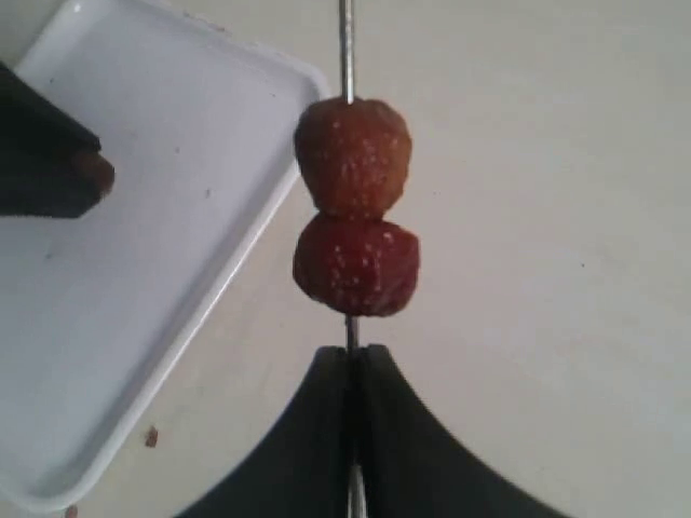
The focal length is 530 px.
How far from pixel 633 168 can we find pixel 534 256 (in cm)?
5.9

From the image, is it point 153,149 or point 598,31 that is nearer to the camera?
point 598,31

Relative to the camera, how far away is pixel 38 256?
289mm

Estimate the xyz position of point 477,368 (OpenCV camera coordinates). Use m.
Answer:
(0.058, 0.056, 0.232)

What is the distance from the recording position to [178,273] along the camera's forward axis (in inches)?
10.66

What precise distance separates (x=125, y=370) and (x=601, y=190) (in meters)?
0.240

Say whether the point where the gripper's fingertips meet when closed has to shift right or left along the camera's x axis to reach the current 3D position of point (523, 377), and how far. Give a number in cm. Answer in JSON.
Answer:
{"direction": "right", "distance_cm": 7.5}

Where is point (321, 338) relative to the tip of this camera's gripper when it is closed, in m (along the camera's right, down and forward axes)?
(-0.012, 0.013, 0.129)

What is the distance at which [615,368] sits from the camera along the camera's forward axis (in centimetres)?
22.1

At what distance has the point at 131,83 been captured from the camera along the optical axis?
0.309 m

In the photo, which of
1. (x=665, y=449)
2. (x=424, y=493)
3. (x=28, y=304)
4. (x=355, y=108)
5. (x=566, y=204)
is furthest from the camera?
(x=28, y=304)

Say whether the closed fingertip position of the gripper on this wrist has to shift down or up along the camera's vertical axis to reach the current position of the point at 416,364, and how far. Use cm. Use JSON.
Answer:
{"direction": "down", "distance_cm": 2.2}

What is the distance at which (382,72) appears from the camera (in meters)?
0.280

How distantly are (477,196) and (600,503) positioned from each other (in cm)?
13.6

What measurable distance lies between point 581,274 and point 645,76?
10.1 centimetres

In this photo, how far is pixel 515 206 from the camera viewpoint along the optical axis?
0.247 meters

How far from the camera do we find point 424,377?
23.5cm

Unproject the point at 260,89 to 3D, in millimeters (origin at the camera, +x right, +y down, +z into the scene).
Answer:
(-45, -82, 291)

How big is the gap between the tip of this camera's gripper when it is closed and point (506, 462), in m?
0.133

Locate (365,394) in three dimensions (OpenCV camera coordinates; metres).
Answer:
(0.004, 0.027, 0.093)

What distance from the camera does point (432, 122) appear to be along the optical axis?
26.7cm

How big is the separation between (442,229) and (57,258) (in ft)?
0.666

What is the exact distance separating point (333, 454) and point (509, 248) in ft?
0.612

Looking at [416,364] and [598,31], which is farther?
[598,31]

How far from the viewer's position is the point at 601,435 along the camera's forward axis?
0.708 feet

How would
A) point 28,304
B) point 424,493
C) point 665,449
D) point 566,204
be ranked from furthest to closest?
1. point 28,304
2. point 566,204
3. point 665,449
4. point 424,493

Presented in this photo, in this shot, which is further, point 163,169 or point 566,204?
point 163,169
